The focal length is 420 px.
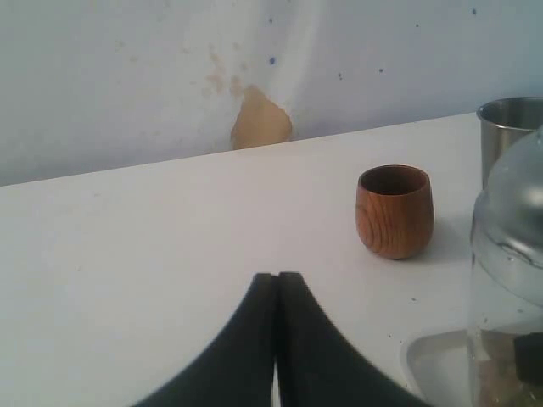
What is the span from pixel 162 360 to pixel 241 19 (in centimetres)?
52.4

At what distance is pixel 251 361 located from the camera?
0.238 ft

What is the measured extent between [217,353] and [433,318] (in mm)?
316

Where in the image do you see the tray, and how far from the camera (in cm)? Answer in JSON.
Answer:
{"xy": [429, 356], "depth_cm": 31.1}

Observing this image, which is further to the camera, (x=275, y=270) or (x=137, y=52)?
(x=137, y=52)

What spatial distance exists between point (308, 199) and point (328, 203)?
0.100ft

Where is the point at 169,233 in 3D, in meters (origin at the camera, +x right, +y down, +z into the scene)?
(-0.125, 0.061, 0.520)

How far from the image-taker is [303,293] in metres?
0.101

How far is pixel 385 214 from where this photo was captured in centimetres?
38.2

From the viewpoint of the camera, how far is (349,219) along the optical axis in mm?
492

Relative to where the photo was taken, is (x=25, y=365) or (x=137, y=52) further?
(x=137, y=52)

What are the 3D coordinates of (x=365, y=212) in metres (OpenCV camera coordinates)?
(0.091, 0.026, 0.398)

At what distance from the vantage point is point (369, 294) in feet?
1.243

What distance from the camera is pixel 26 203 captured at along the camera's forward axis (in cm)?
66.1

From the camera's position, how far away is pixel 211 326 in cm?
37.1

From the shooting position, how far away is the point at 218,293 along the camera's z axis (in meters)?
0.408

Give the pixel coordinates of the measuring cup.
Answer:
(507, 140)

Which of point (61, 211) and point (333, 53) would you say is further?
point (333, 53)

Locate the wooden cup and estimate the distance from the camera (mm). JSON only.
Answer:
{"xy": [394, 213], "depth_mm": 378}

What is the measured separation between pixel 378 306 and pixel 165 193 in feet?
1.209
